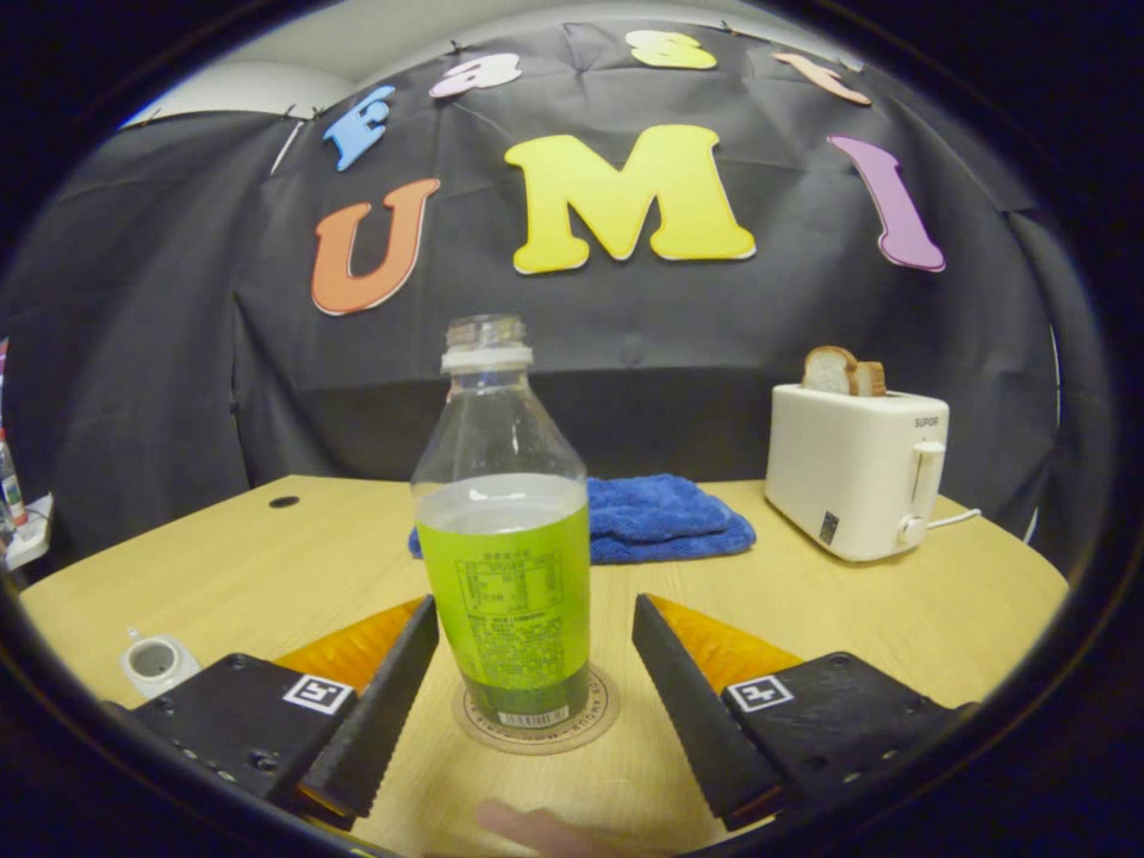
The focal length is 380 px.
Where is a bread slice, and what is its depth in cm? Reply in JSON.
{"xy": [828, 361], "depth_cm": 31.3}
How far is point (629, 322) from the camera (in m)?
0.491
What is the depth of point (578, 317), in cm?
51.4
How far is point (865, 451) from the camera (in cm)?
22.7
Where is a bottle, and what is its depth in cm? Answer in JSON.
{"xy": [501, 478], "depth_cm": 11.2}
